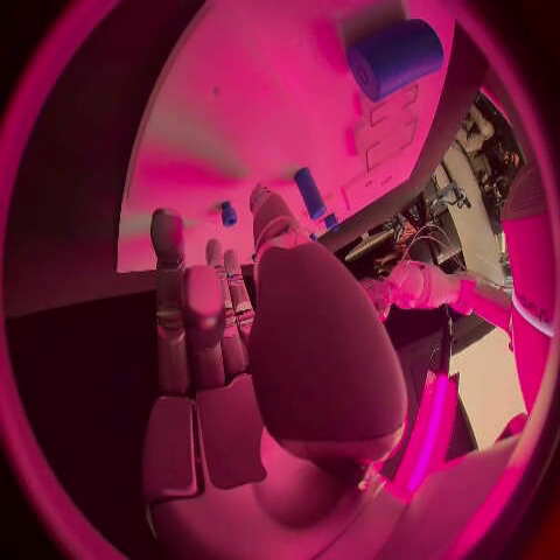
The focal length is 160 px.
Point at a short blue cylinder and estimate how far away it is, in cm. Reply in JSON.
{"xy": [312, 197], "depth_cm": 12.5}
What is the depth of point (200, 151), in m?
0.080
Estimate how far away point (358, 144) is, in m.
0.123
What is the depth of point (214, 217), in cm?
14.0
